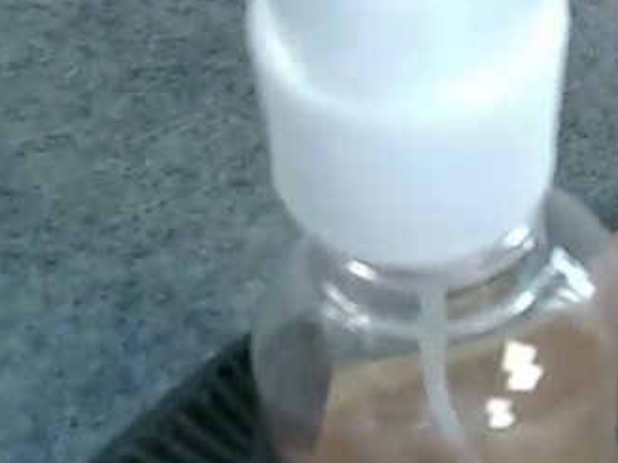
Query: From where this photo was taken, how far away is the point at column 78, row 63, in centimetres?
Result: Somewhere near 23.7 centimetres.
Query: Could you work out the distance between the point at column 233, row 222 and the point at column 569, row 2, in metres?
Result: I get 0.135 metres.
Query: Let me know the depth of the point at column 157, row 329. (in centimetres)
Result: About 18.7 centimetres.
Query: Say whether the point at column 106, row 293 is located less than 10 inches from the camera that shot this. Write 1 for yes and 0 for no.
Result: 1
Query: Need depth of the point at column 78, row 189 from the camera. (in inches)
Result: It's about 8.3 inches away.
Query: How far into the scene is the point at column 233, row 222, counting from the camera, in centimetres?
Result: 20.5 centimetres.
